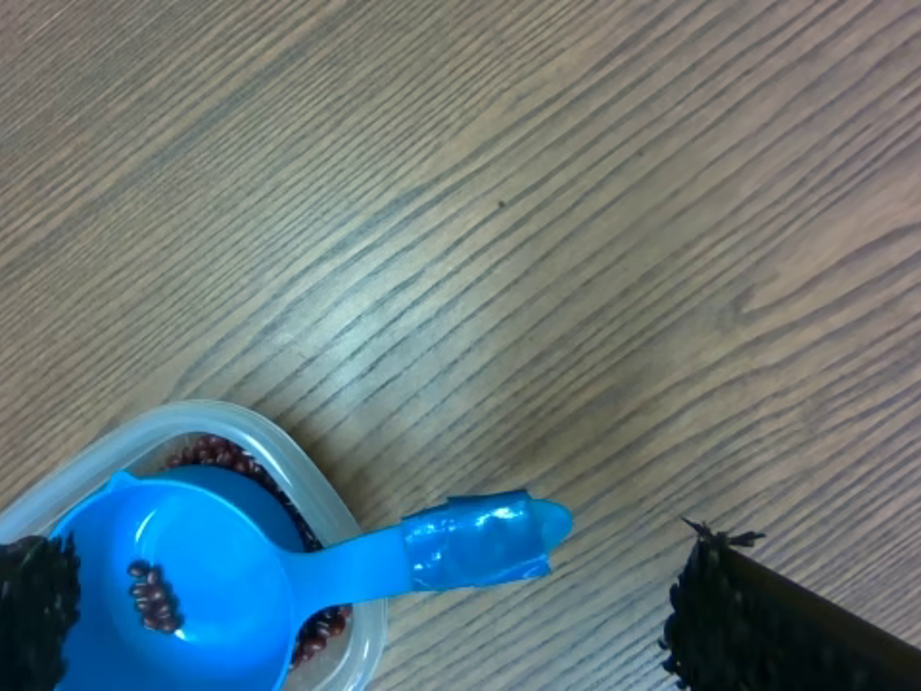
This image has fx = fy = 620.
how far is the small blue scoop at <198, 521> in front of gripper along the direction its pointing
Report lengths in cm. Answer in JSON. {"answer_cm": 11.2}
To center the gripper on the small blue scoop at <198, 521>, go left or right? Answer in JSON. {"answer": "left"}
